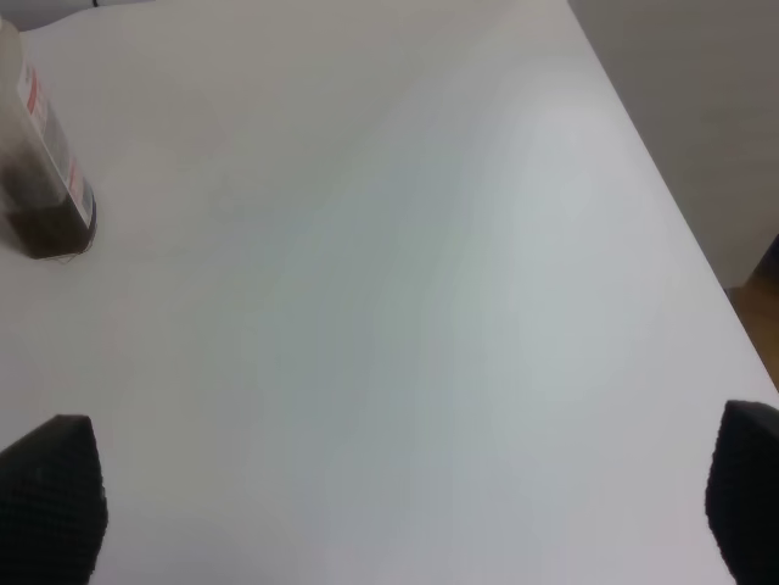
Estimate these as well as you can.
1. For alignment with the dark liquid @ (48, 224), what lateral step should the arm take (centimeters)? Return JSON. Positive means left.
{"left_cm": 20.0}
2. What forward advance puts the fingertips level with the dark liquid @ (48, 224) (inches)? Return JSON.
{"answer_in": 12.4}
